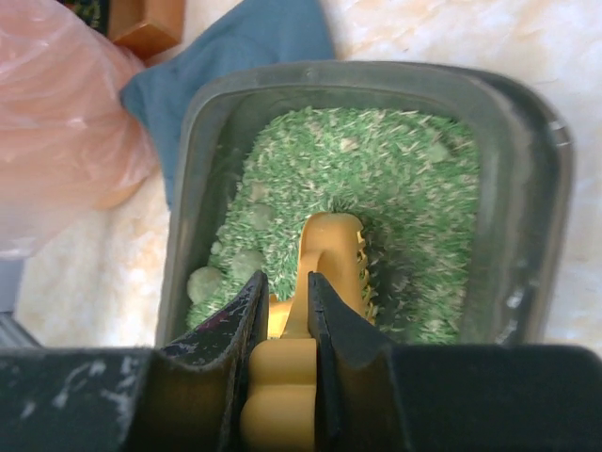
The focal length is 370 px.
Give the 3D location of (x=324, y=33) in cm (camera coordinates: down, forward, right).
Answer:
(-17.0, 31.8, 2.0)

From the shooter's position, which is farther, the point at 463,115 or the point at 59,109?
the point at 59,109

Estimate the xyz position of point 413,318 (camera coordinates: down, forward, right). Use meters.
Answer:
(0.059, 0.243, 0.074)

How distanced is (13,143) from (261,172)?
235 mm

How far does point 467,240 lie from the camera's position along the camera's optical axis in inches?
9.03

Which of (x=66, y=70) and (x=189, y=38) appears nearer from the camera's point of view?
(x=66, y=70)

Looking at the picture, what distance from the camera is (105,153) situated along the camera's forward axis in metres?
0.39

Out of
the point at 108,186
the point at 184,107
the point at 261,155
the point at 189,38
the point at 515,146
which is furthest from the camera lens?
the point at 189,38

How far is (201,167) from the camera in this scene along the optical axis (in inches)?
10.67

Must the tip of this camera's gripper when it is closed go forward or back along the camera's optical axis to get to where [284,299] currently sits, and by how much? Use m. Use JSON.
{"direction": "back", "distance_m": 0.038}

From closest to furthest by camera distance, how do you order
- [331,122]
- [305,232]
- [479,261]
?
[479,261]
[305,232]
[331,122]

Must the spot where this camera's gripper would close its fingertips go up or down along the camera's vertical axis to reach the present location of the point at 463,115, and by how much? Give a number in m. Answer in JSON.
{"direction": "up", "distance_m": 0.069}

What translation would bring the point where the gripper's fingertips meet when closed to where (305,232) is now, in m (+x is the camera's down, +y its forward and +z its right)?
(-0.018, 0.057, 0.006)

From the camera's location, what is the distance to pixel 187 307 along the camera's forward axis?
1.077ft

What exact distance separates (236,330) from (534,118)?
0.18 metres

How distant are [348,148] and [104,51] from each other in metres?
0.28

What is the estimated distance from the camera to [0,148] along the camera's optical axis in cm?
33.5

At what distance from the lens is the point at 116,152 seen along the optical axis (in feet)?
1.30

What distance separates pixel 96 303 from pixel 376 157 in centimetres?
45.1

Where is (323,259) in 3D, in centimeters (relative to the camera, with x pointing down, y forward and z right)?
(1.7, 20.5, 1.2)

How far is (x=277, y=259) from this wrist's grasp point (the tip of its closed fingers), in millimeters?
159

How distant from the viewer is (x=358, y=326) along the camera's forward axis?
85 millimetres

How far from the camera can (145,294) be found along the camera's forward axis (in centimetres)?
45.4

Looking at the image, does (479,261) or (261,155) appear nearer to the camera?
(479,261)

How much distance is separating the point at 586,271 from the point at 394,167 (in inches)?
5.24

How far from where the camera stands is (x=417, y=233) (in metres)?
0.25

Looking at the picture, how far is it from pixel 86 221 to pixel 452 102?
0.56 meters
